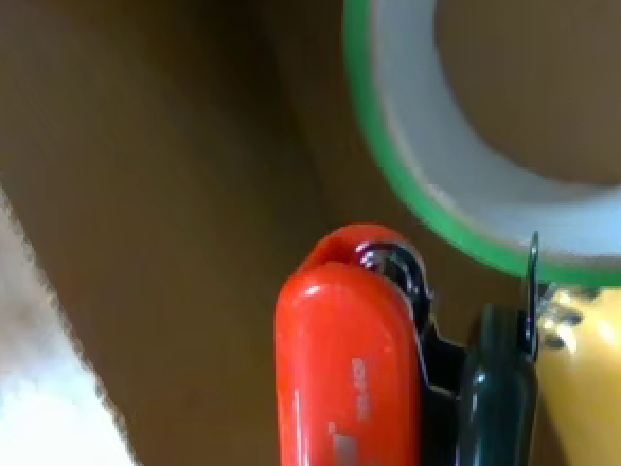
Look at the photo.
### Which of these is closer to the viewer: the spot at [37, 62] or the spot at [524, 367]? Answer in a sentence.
Of the spot at [37, 62] and the spot at [524, 367], the shallower in depth is the spot at [524, 367].

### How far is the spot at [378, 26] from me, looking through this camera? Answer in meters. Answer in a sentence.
The z-distance from the camera to the spot at [378, 26] is 0.123 m.

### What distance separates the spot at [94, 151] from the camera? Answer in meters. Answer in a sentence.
Looking through the camera, the spot at [94, 151] is about 0.110 m away.

